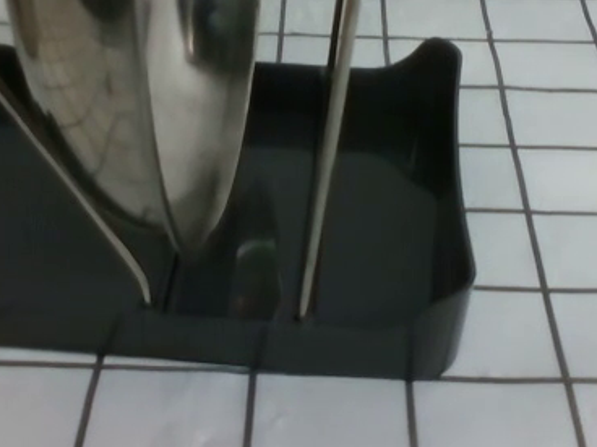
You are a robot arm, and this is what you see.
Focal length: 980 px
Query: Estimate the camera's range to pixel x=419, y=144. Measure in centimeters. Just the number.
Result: 42.8
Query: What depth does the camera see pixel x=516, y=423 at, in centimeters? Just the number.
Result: 33.1
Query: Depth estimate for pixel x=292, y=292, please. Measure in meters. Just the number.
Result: 0.367
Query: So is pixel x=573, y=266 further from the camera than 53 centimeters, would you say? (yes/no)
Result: no
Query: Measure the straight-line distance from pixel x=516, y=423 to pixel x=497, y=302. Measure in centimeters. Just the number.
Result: 5.4
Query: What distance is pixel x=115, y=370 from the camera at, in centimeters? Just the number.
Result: 34.2
